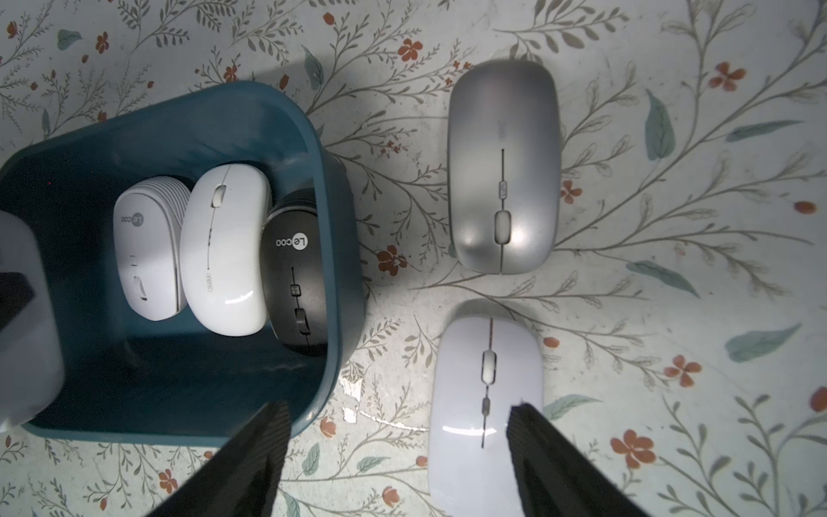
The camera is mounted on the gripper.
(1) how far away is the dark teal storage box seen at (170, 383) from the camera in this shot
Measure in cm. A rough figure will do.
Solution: Roughly 21 centimeters.
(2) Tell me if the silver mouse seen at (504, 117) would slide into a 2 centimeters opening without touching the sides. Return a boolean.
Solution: false
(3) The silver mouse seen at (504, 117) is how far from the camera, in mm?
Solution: Maybe 148 millimeters.
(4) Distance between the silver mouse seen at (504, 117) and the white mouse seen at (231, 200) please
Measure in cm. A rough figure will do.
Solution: I'd say 17 centimeters.
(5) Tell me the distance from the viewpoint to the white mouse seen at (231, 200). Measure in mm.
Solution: Around 184 millimeters.
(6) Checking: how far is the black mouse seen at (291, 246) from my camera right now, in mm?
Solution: Roughly 166 millimeters from the viewpoint.
